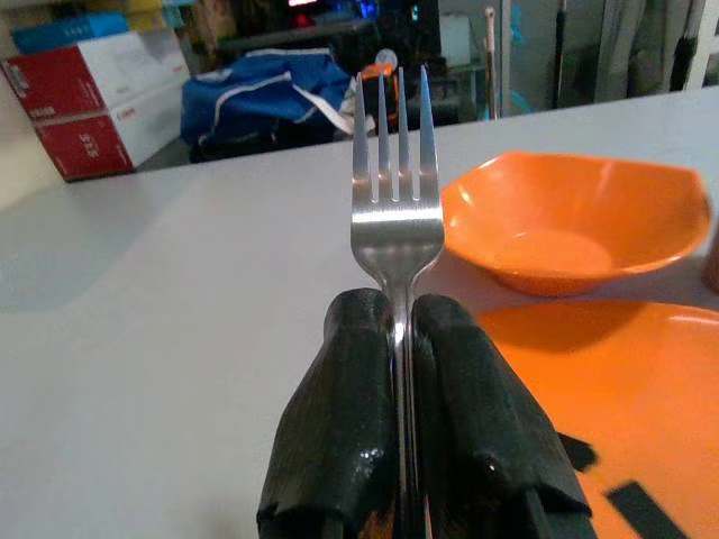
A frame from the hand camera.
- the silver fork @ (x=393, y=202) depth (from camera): 13.0 cm
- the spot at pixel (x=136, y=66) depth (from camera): 83.0 cm
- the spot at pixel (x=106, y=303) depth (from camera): 42.4 cm
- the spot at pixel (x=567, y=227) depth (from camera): 37.7 cm
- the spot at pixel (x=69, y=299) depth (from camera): 44.3 cm
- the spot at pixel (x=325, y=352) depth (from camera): 7.6 cm
